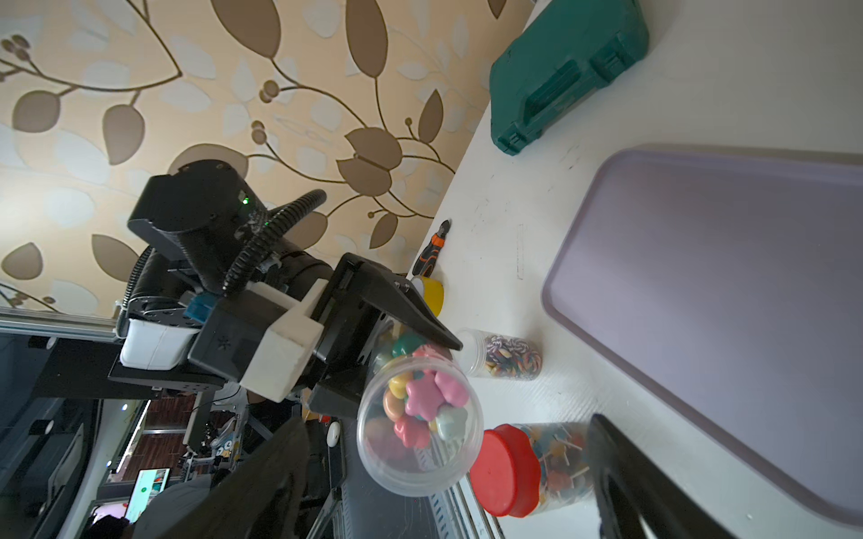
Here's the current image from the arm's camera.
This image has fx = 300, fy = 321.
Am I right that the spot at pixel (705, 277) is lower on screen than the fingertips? No.
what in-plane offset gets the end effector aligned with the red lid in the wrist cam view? 5.8 centimeters right and 18.8 centimeters down, then it's aligned.
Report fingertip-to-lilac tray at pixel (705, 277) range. Roughly 31.3 centimeters.
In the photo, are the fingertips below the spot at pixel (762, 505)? No.
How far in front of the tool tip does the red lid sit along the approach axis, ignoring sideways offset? 10.3 centimeters or so.
